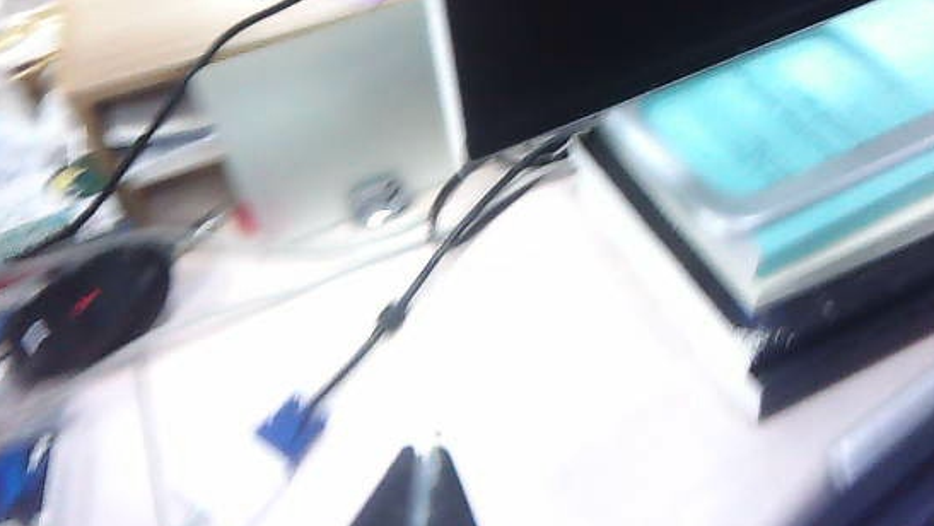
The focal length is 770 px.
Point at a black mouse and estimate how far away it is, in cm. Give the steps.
Pixel: (103, 299)
Edges: (66, 267), (116, 349)
Span in pixels = sqrt((116 - 66)^2 + (349 - 267)^2) = 96 px
Real span ≈ 6.7 cm
Distance from the camera = focal length * real span / span in pixels = 770 * 6.7 / 96 = 53.7 cm
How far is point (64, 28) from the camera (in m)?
0.56
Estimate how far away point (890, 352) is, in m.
0.47
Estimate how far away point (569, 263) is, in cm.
54.0
